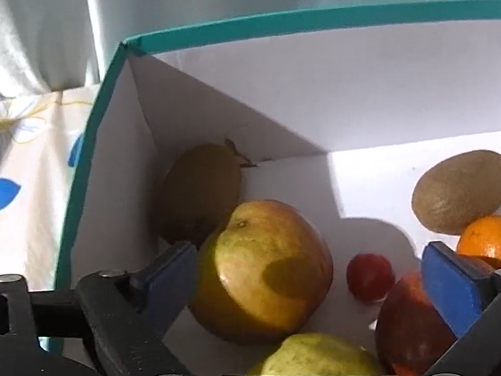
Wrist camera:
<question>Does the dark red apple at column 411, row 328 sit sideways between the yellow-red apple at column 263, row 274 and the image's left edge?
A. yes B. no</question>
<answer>B</answer>
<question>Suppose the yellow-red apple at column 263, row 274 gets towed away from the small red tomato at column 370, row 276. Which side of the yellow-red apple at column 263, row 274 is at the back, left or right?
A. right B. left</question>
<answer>A</answer>
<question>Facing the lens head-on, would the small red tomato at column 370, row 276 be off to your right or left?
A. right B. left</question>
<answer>B</answer>
